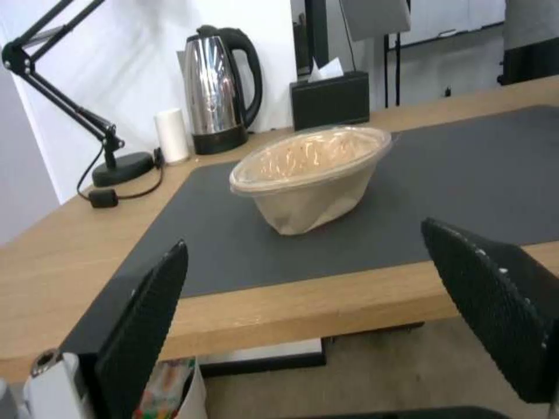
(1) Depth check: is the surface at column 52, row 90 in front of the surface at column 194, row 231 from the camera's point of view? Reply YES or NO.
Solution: NO.
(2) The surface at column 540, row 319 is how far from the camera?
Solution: Roughly 6.5 centimeters from the viewpoint.
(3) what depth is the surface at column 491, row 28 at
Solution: It's about 239.7 centimeters away.
